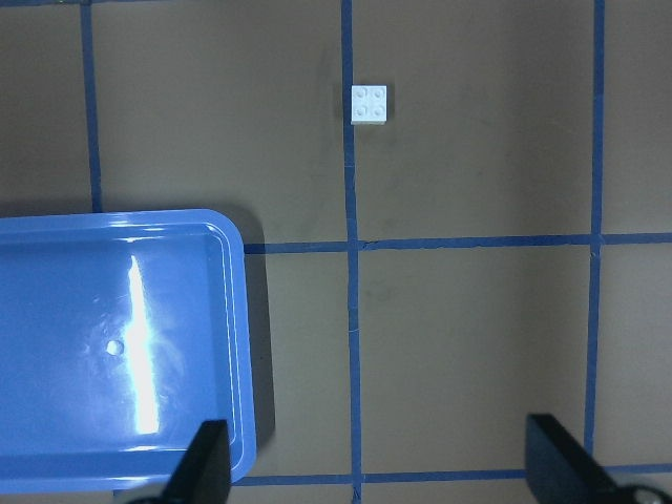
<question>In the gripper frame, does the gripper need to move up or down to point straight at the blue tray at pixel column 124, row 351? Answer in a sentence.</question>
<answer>Move down.</answer>
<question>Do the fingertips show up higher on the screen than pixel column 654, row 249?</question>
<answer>No.</answer>
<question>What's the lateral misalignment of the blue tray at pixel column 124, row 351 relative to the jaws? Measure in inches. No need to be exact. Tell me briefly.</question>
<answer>Roughly 9 in left.</answer>
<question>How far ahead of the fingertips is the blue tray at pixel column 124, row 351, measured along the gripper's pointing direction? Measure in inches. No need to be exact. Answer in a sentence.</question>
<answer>That'd be 12 in.</answer>
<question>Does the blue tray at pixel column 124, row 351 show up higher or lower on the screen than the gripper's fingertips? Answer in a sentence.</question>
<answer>The blue tray at pixel column 124, row 351 is higher in the photo.</answer>
